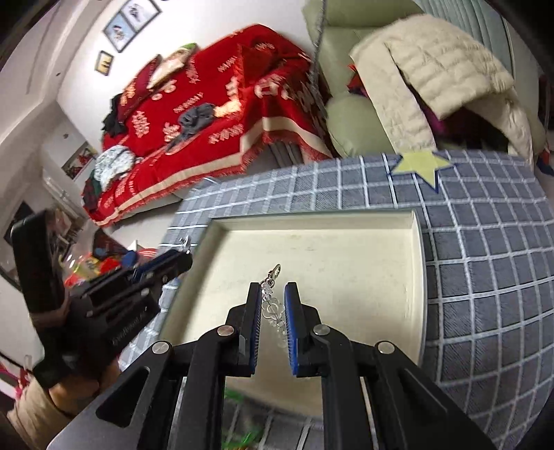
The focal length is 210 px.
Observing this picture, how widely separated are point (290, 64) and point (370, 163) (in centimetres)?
102.3

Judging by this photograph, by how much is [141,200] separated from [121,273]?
1532 millimetres

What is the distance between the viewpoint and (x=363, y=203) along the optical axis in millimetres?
268

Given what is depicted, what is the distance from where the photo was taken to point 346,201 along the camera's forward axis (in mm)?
281

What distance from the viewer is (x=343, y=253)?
0.236 m

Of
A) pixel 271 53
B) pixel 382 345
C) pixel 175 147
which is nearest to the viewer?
pixel 382 345

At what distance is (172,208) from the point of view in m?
1.662

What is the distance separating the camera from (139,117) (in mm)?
1495

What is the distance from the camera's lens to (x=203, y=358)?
0.060 meters

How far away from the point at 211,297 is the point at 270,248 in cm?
10.7

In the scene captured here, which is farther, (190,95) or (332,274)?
(190,95)

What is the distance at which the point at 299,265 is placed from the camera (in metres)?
0.252

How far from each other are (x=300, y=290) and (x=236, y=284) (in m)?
0.088

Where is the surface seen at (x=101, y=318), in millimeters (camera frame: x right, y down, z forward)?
(-118, 57, 104)

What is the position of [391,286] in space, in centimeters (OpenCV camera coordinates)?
(12.4, 5.2, 19.1)

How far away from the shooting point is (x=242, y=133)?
806mm

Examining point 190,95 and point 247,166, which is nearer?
point 247,166
